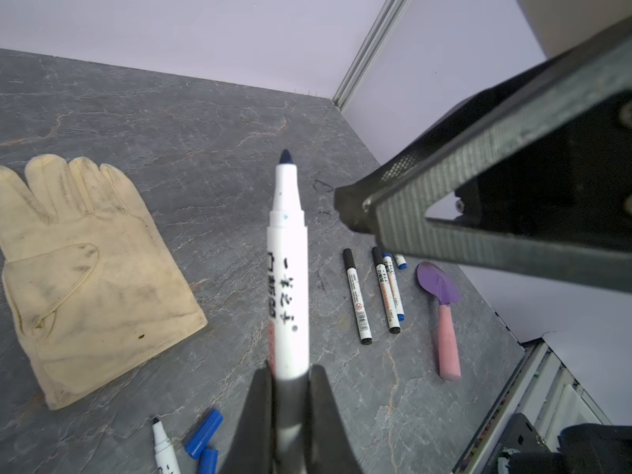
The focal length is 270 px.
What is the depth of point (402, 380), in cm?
34.7
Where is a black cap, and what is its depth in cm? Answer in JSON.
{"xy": [348, 251], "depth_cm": 42.4}
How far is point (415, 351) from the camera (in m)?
0.382
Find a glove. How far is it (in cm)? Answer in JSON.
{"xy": [100, 298], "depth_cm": 25.4}
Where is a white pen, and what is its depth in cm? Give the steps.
Position in the image: (287, 231)
Opposite edges: (268, 311), (308, 311)
Apparent size = 308 - 268 = 40 px
Actual size ≈ 1.2 cm
Distance = focal length · actual size / apparent size = 270 · 1.2 / 40 = 8.1 cm
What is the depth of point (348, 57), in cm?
71.2
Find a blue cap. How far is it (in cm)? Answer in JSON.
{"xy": [205, 430], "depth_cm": 22.7}
